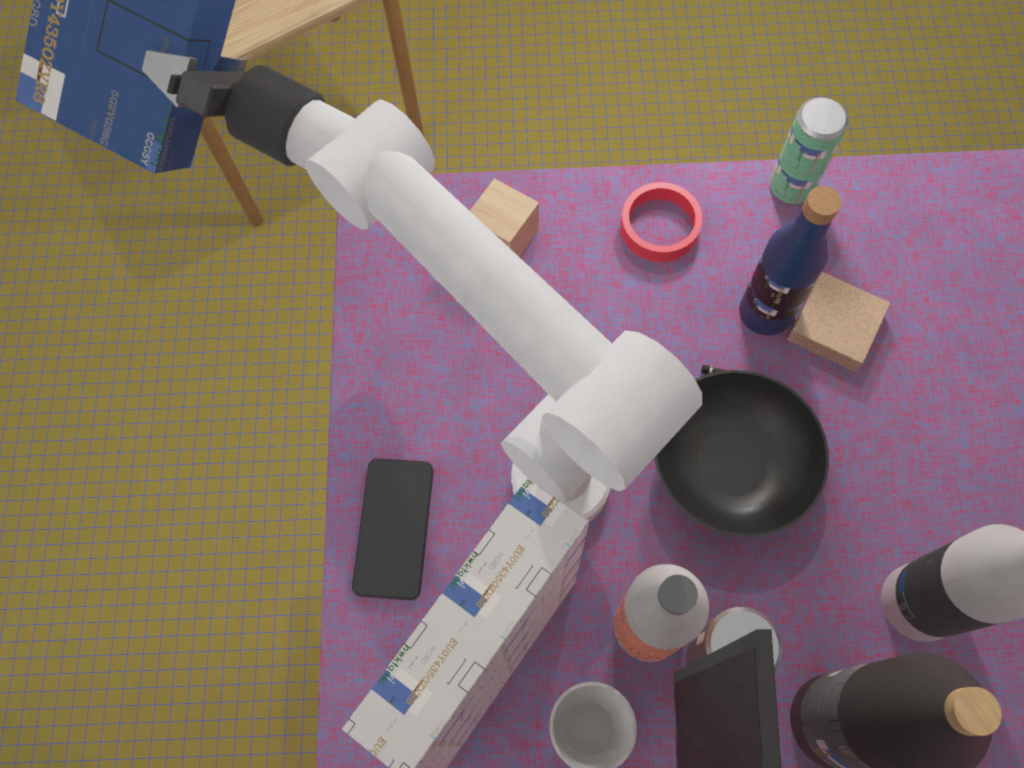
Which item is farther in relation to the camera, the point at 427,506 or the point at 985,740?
the point at 427,506

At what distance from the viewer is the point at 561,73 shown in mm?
2054

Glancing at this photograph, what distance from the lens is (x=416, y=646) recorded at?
0.662 meters

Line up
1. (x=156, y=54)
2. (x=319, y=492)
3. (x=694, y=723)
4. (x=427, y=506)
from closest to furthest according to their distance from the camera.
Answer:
1. (x=694, y=723)
2. (x=156, y=54)
3. (x=427, y=506)
4. (x=319, y=492)

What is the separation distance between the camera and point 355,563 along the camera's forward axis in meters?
0.963

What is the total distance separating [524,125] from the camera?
2.009 meters

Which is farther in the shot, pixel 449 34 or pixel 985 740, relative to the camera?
pixel 449 34

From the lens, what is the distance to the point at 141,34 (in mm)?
853

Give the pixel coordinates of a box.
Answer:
[473,635]

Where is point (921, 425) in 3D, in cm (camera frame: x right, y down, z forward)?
(43.6, 4.4, 100.8)

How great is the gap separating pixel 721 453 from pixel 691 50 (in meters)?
1.347

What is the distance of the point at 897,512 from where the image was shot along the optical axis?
0.975m

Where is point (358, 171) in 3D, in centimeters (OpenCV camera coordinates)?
(-13.1, -18.1, 80.5)

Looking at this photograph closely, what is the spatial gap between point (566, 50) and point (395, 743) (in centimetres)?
174.7

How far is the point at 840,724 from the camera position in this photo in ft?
2.484

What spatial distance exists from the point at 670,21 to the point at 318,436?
119.5 centimetres

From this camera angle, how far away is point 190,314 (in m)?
1.870

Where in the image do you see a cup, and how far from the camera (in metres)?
(592, 726), 0.905 metres

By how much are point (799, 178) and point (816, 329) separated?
17.4 cm
